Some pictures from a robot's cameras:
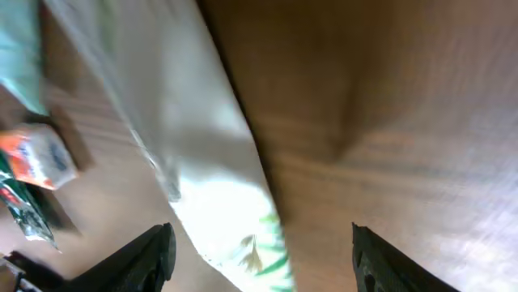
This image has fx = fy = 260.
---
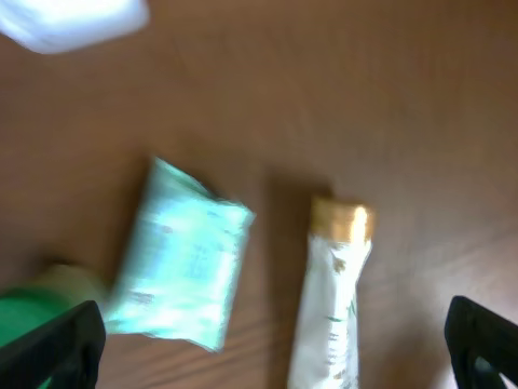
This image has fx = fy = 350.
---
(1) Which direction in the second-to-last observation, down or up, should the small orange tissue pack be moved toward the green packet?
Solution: down
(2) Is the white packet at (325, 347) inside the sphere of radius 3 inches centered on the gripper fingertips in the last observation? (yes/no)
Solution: no
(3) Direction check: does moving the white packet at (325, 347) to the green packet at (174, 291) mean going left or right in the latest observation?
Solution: left
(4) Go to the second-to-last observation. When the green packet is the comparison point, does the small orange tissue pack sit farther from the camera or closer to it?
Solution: closer
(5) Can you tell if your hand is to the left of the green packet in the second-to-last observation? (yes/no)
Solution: no
